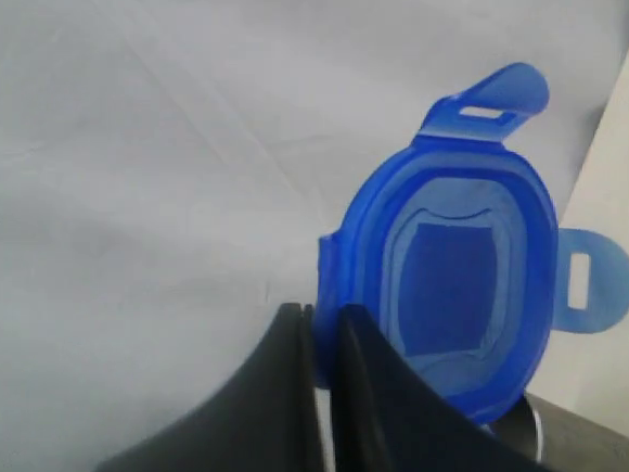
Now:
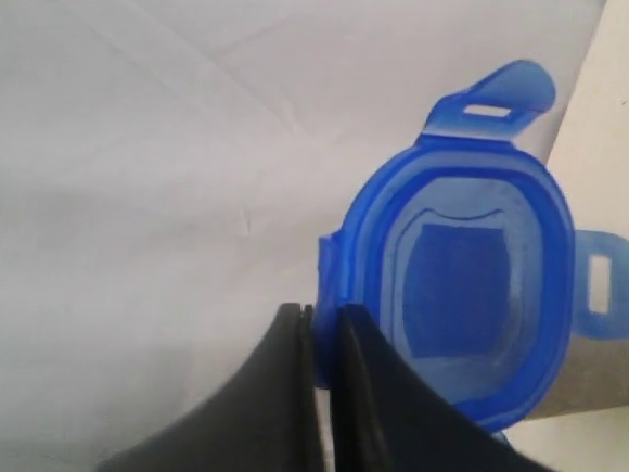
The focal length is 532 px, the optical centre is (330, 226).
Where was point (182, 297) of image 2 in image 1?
[184, 356]
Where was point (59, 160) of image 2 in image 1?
[113, 197]
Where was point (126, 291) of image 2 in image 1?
[132, 338]
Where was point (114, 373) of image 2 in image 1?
[92, 426]
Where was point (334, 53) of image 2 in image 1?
[369, 163]
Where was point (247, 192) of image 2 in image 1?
[271, 265]
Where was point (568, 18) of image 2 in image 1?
[554, 181]
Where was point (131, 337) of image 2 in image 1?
[122, 389]
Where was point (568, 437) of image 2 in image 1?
out of view
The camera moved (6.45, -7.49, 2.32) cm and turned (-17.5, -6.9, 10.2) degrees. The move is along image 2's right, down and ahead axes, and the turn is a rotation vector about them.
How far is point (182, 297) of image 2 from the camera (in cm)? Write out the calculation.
Same point in image 1: (184, 356)
Lens distortion: small
With the camera's turn undone = (184, 356) rotated by (17.5, 6.9, -10.2) degrees = (264, 207)
Disparity in y = 207 - 297 = -90 px
Pixels from centre = 207 - 226 = -19 px
Depth = (focal length · move down - pixels from centre · move ahead) / disparity = (532 · (-7.49) - (-19) · 2.32) / (-90) = (-3984.68 - (-44.08)) / (-90) = -3940.6 / (-90) = 43.8 cm
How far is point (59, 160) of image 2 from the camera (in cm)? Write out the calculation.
Same point in image 1: (113, 197)
Lens distortion: small
With the camera's turn undone = (113, 197) rotated by (17.5, 6.9, -10.2) degrees = (159, 67)
Disparity in x = 159 - 59 = 100 px
Pixels from centre = 159 - 330 = -171 px
Depth = (focal length · move right - pixels from centre · move ahead) / disparity = (532 · 6.45 - (-171) · 2.32) / 100 = (3431.4 - (-396.72)) / 100 = 3828.12 / 100 = 38.3 cm
